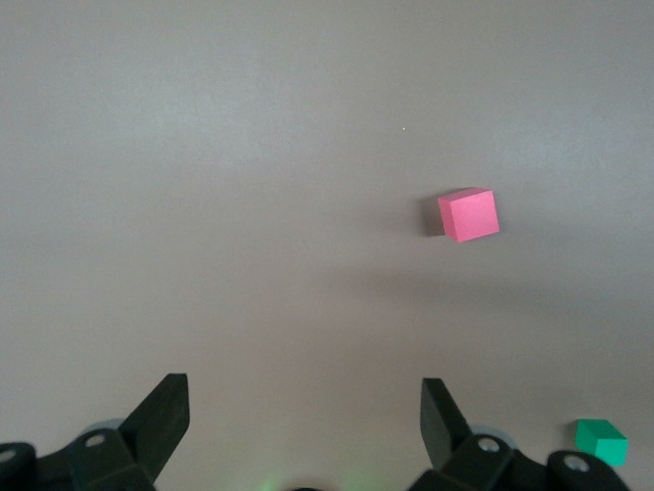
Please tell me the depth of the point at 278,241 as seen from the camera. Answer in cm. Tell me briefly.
60.7 centimetres.

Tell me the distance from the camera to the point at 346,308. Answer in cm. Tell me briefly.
Roughly 63.0 centimetres.

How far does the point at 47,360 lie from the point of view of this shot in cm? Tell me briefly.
Approximately 65.1 centimetres.

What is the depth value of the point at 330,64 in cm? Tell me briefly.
About 55.2 centimetres from the camera.

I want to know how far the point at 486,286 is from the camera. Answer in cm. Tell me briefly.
Close to 62.2 centimetres.

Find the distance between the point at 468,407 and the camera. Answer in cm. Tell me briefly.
About 66.8 centimetres.

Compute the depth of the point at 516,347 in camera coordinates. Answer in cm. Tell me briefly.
It's about 64.4 centimetres away.

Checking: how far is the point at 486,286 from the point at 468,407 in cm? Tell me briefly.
The distance is about 21.4 centimetres.

